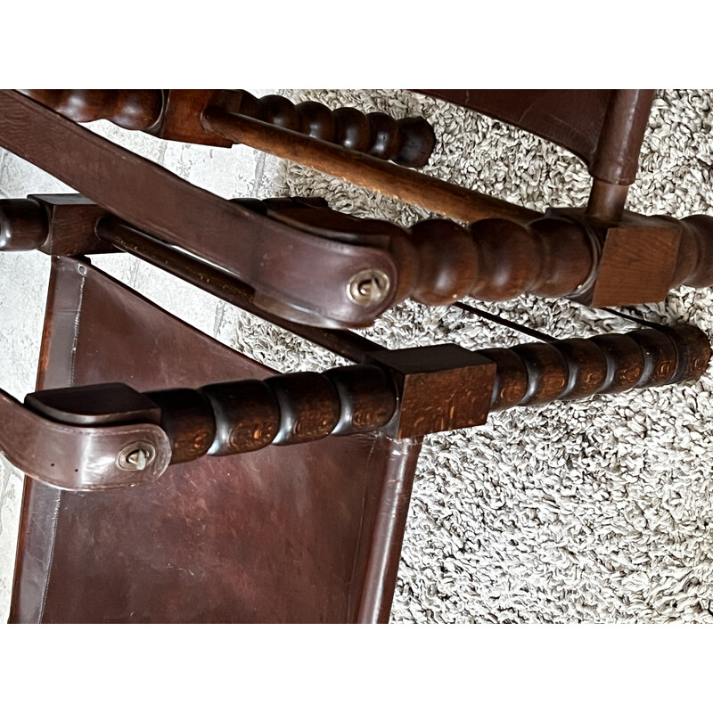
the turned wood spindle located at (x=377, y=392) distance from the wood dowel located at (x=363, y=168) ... 0.7 ft
